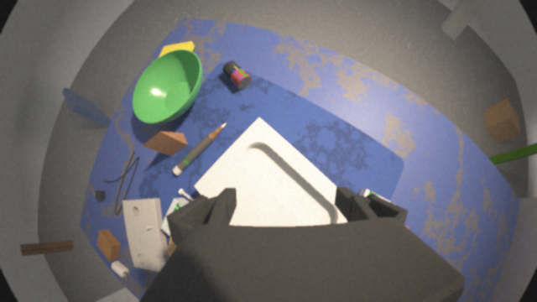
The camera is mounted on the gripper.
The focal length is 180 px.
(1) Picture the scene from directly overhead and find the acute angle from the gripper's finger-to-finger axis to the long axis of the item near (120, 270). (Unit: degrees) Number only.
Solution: 15
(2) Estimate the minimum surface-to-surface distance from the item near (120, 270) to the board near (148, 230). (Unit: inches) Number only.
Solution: 2
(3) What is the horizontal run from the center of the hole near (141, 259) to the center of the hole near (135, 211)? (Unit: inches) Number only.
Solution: 4
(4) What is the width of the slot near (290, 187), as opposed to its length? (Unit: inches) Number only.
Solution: 2
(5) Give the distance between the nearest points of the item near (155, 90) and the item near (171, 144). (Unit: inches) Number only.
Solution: 1
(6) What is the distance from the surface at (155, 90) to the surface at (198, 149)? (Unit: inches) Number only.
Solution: 8
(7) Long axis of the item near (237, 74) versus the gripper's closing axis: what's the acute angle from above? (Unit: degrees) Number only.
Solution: 50
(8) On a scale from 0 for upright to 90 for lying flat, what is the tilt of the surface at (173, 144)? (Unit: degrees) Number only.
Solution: 0
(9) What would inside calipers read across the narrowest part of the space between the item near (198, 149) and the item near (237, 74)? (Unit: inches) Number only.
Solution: 3
